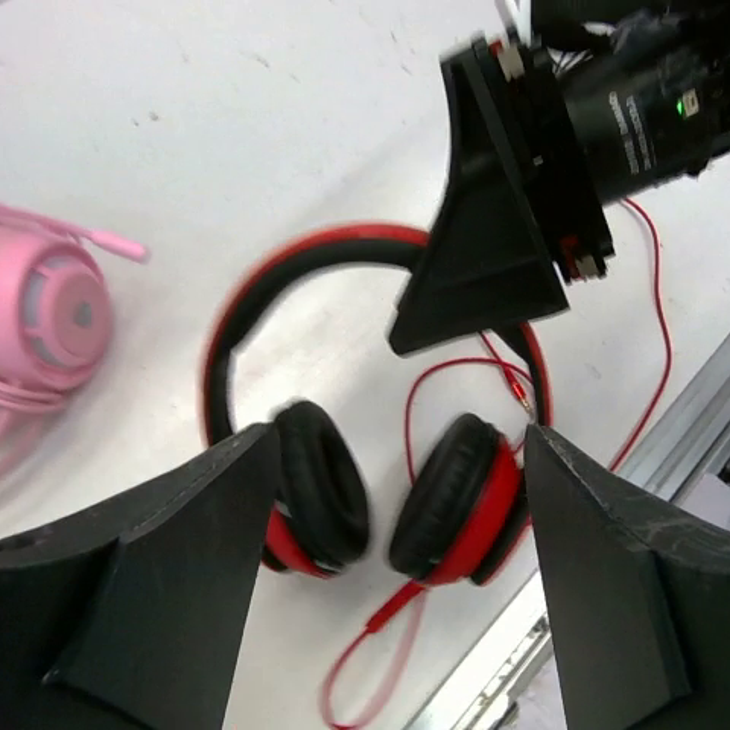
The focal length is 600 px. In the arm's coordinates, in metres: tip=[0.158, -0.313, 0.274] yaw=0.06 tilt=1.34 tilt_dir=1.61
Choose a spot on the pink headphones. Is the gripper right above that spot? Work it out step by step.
Pink headphones: at (28, 304)
Going straight down, the gripper lands at: (389, 542)
Offset right in the picture: about -0.214 m
Offset up in the picture: about 0.134 m
Picture right, in the arm's axes = (cos(yaw), sin(yaw)) = (cos(0.06), sin(0.06)) = (0.998, 0.060)
Picture up, in the arm's axes = (-sin(yaw), cos(yaw)) = (-0.060, 0.998)
Move = offset right * picture right + offset up * picture up = -0.214 * (0.998, 0.060) + 0.134 * (-0.060, 0.998) = (-0.222, 0.121) m
Goal = tip + move = (0.158, -0.313) + (-0.222, 0.121) = (-0.064, -0.192) m
Length of the move = sqrt((-0.222)^2 + 0.121^2) = 0.253 m
Lined up (within 0.02 m)? 0.253 >= 0.02, so no
